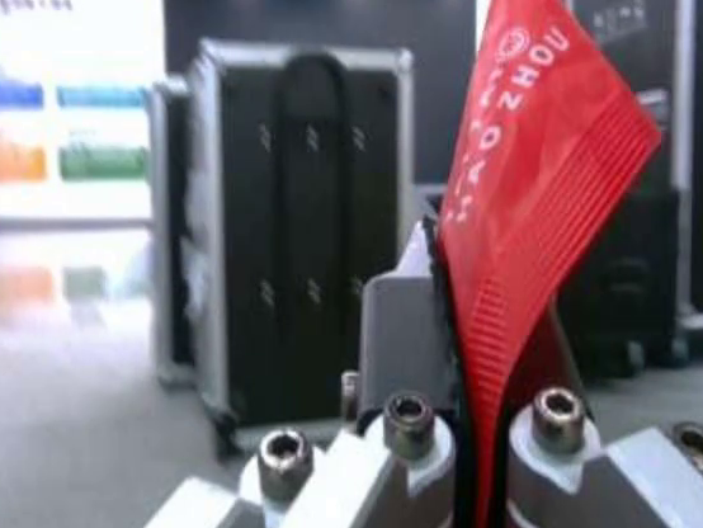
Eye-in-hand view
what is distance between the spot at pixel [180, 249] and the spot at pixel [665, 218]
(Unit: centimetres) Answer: about 150.4 centimetres
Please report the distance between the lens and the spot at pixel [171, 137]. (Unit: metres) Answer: about 1.900 metres
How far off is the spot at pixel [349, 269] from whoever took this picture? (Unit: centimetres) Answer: about 156.6 centimetres
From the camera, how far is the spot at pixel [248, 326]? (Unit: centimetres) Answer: about 151.4 centimetres
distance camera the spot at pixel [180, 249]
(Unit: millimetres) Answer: about 1952 millimetres
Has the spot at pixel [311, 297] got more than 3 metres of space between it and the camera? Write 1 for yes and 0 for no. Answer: 0
